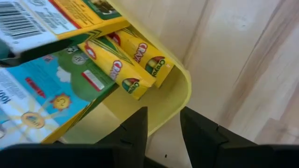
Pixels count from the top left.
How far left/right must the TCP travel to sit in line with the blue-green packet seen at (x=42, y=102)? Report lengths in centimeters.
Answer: For the blue-green packet seen at (x=42, y=102): 9.7 cm to the left.
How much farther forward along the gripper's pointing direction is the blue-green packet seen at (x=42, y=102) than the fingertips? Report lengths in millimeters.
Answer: 12 mm ahead.
